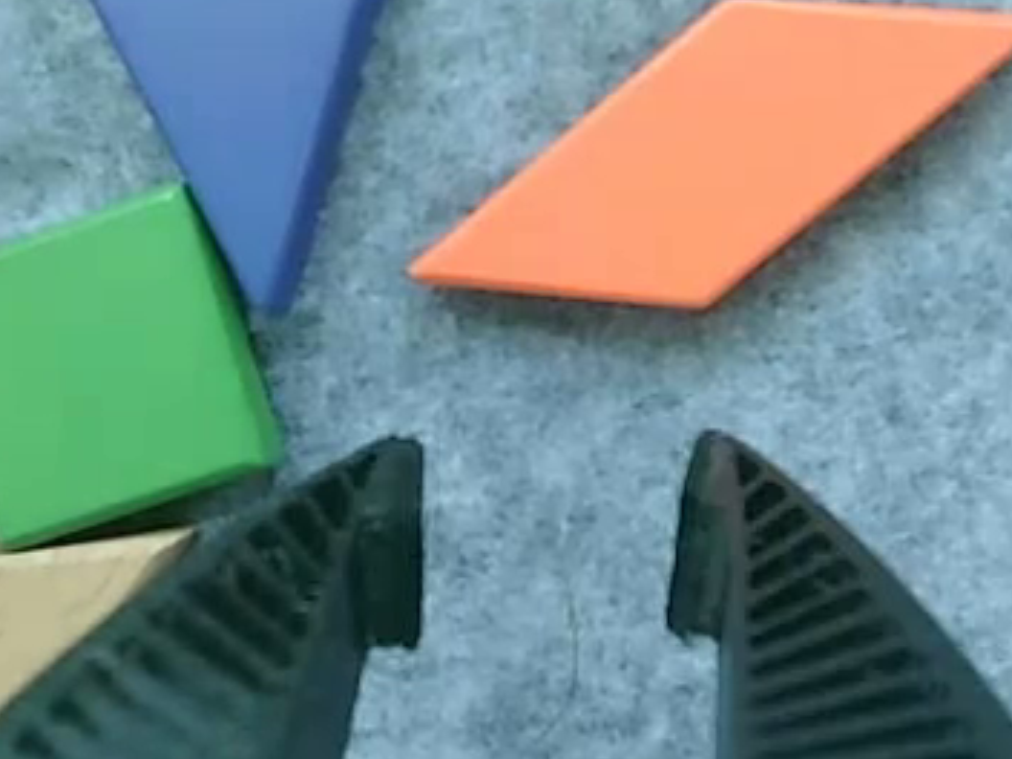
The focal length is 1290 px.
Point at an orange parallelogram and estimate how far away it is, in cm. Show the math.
Position in the image: (728, 148)
Edge pixels: (651, 59), (796, 234)
Size in the image = sqrt((796 - 651)^2 + (234 - 59)^2) = 227 px
Actual size ≈ 2.7 cm
Depth = focal length * actual size / size in the image = 1290 * 2.7 / 227 = 15.3 cm
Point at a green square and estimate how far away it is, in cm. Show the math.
Position in the image: (99, 363)
Edge pixels: (51, 225), (149, 511)
Size in the image = sqrt((149 - 51)^2 + (511 - 225)^2) = 302 px
Actual size ≈ 3.7 cm
Depth = focal length * actual size / size in the image = 1290 * 3.7 / 302 = 15.8 cm
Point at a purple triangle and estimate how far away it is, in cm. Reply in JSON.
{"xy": [225, 33], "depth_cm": 15.8}
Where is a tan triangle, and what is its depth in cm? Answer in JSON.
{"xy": [24, 622], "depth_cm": 15.8}
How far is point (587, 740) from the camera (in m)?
0.16
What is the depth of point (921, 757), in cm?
8.7
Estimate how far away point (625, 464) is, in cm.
16.2
